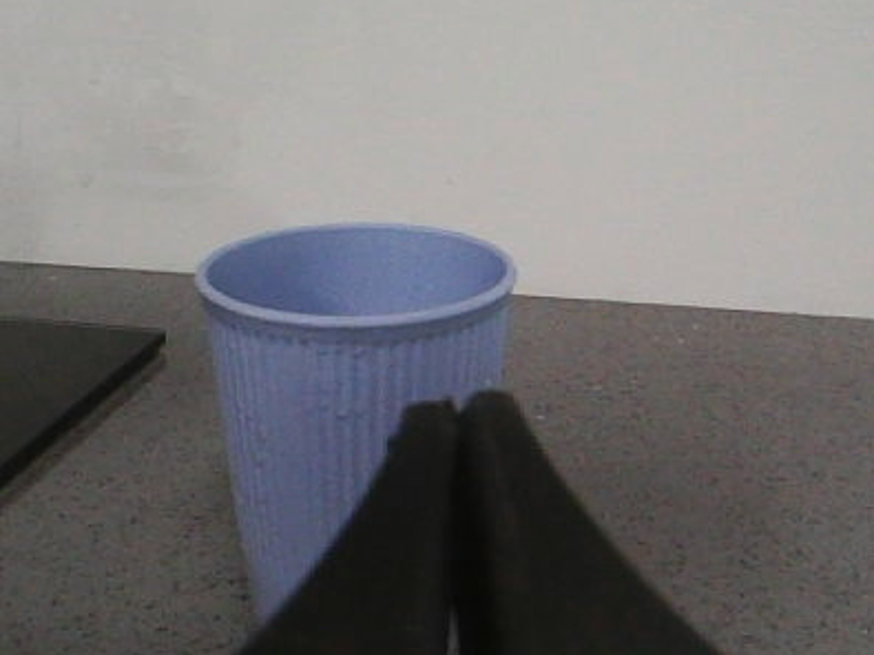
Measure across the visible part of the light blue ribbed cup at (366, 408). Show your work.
True size ≈ 6.8 cm
Endpoints: (226, 433), (497, 386)
Size in pixels = √((497 − 226)² + (433 − 386)²) = 275 px
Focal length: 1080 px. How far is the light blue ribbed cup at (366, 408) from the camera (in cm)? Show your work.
Depth = focal length × true size / size in pixels = 1080 × 6.8 / 275 = 26.7 cm
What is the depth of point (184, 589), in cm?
32.2
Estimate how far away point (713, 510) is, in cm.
37.3
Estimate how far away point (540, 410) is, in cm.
44.8
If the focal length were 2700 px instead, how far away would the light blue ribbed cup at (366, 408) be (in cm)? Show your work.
Depth = focal length × true size / size in pixels = 2700 × 6.8 / 275 = 66.8 cm
